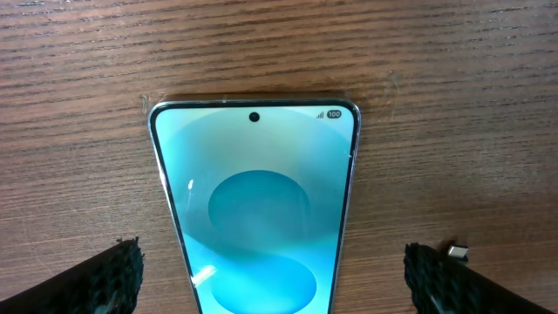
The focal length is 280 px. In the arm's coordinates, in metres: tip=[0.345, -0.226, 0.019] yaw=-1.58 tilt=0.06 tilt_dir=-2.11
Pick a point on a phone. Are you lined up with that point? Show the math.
Phone: at (256, 153)
Going straight down, the gripper lands at: (274, 215)
Error right in the image ≈ -0.006 m
Error up in the image ≈ 0.029 m
Image right, in the arm's axes = (cos(yaw), sin(yaw)) = (cos(-1.58), sin(-1.58)) = (-0.009, -1.000)
Image up, in the arm's axes = (-sin(yaw), cos(yaw)) = (1.000, -0.009)
Move = error right × image right + error up × image up = -0.006 × (-0.009, -1.000) + 0.029 × (1.000, -0.009) = (0.029, 0.006) m
Goal = tip + move = (0.345, -0.226) + (0.029, 0.006) = (0.374, -0.220) m
Length of the move = √(0.029² + 0.006²) = 0.030 m
Lined up (within 0.02 m)? 0.030 ≥ 0.02, so no
